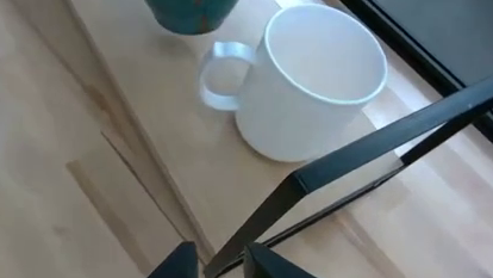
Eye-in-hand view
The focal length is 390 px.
Pushing the handle over toward the small white mug at pixel 318,69: left or right, camera view?
Answer:
Right
Suppose the small white mug at pixel 318,69 is pushed on its left side, camera view. Does it slide toward the handle?
Answer:
No
Turn the image upside down: which of the dark mug at pixel 191,2 or the handle would now appear lower?
Answer:
The dark mug
